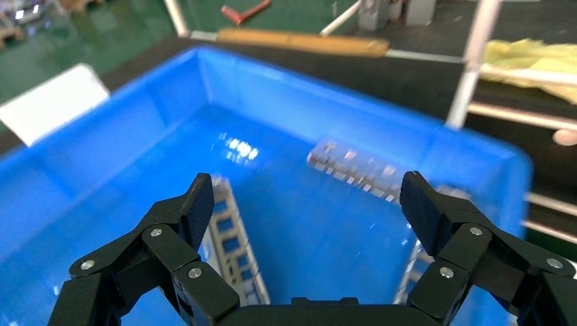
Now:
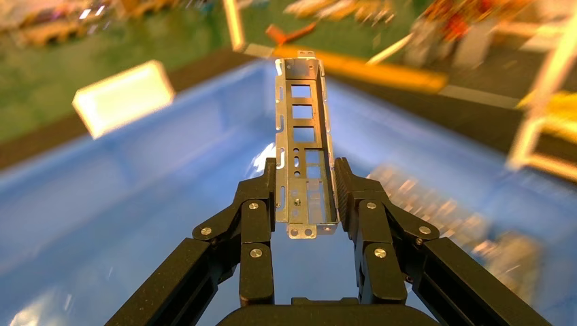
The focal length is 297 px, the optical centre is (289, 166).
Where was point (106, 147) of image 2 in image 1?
[35, 159]
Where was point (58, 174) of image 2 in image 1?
out of view
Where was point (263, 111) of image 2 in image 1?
[207, 98]
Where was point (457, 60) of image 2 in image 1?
[409, 19]
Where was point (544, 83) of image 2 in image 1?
[478, 35]
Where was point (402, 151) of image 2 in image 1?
[340, 121]
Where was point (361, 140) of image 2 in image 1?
[302, 115]
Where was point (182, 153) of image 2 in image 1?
[125, 154]
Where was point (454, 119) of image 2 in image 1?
[398, 81]
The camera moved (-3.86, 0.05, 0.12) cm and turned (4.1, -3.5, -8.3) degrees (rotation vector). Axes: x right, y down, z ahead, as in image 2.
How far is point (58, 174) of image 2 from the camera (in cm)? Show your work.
In image 1: out of view, so can't triangulate
Depth ≈ 25.7 cm
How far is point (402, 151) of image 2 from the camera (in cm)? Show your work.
In image 1: (340, 121)
Lens distortion: small
Without the rotation = (340, 121) rotated by (-4.1, 3.5, 8.3) degrees = (363, 151)
Shift in x = 363 − 402 = -39 px
Pixels from centre = 363 − 289 = 74 px
Depth = (focal length × move right − pixels from centre × move ahead) ÷ shift = (297 × (-3.86) − 74 × 0.12) ÷ (-39) = (-1146.42 − 8.88) ÷ (-39) = -1155.3 ÷ (-39) = 29.6 cm
